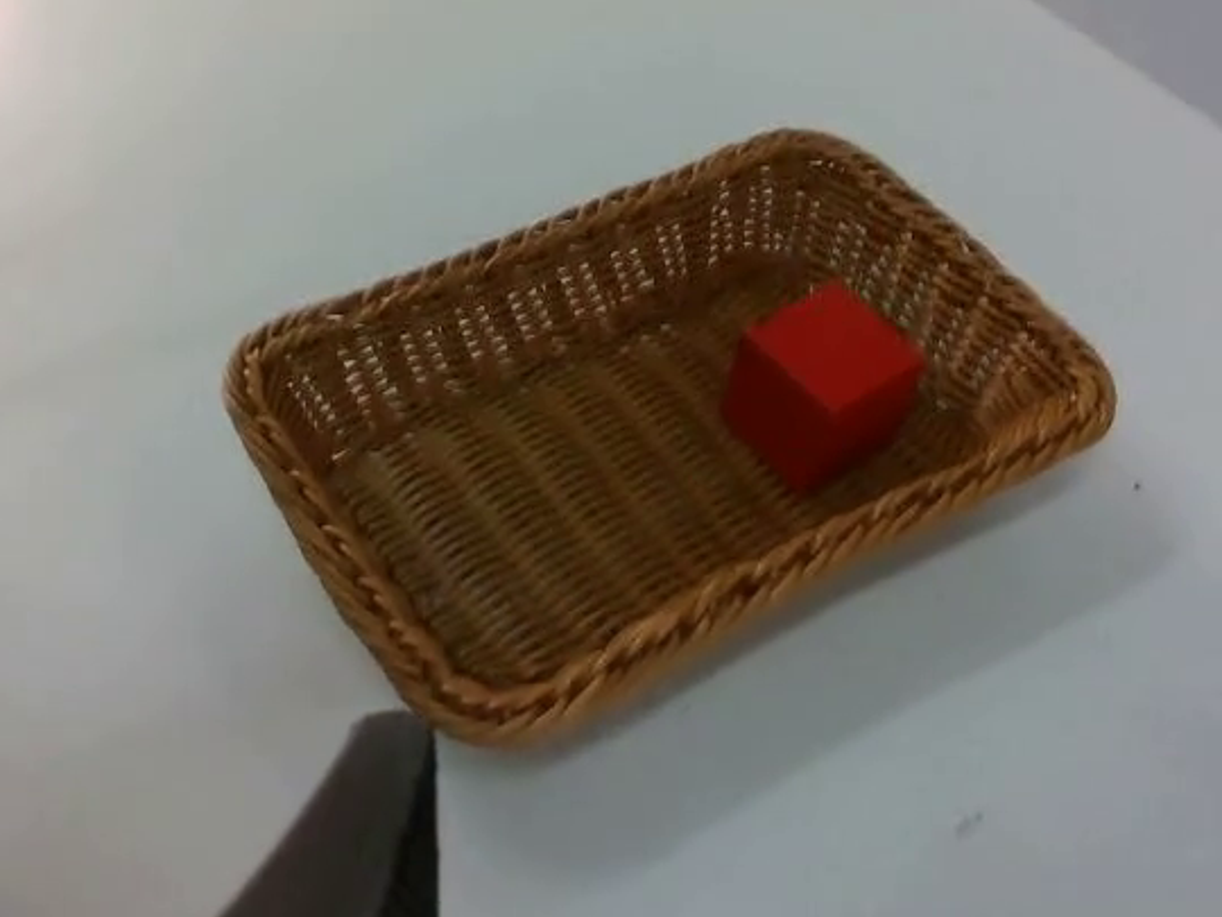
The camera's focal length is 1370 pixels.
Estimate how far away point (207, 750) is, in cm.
47.3
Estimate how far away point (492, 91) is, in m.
0.720
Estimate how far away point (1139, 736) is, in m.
0.486
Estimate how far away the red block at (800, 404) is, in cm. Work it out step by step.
Actual size ≈ 7.0 cm
Edge pixels: (756, 453), (881, 317)
Size in the image = √((881 − 756)² + (453 − 317)²) = 185 px
Depth = focal length × actual size ÷ size in the image = 1370 × 7.0 ÷ 185 = 51.8 cm
